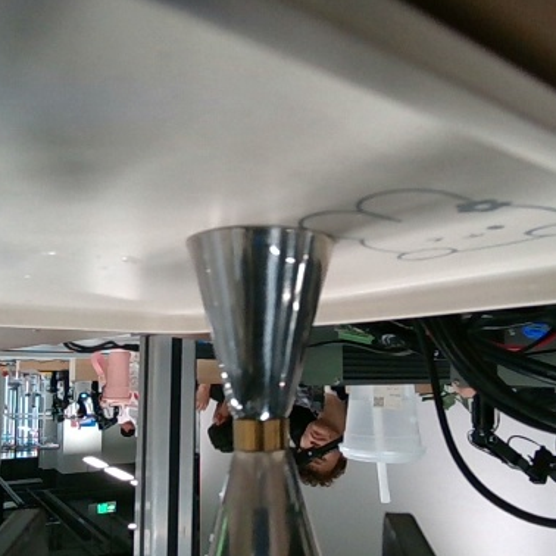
Query: how much do we shift the wrist sideways to center the fingers on the jigger near (x=261, y=339)
Measure in cm. Number only. Positive means right. If something is missing from the image, reply "missing".
Result: 1.3
